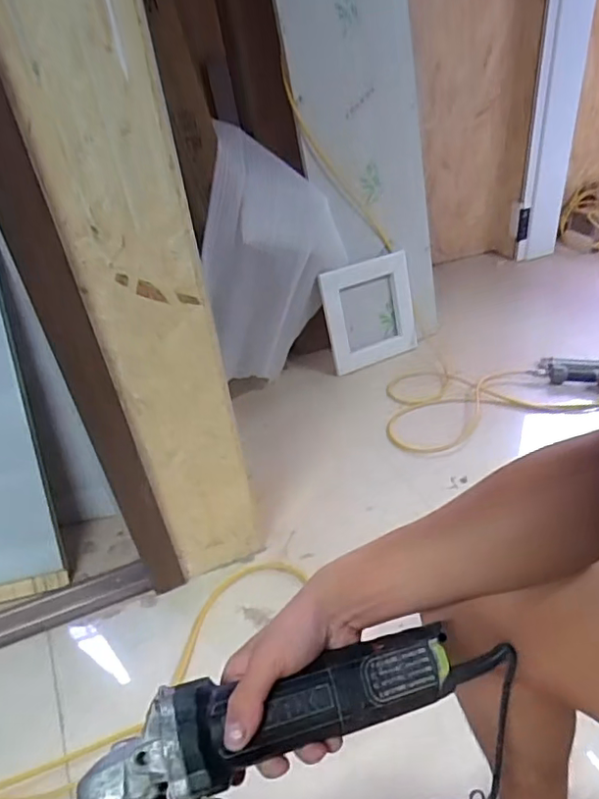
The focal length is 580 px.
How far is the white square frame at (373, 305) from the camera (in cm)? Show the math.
Edge pixels: (360, 262), (380, 362)
True span ≈ 32.3 cm
Span in pixels = sqrt((380 - 360)^2 + (362 - 262)^2) = 102 px
Distance from the camera = focal length * true span / span in pixels = 580 * 32.3 / 102 = 183.7 cm
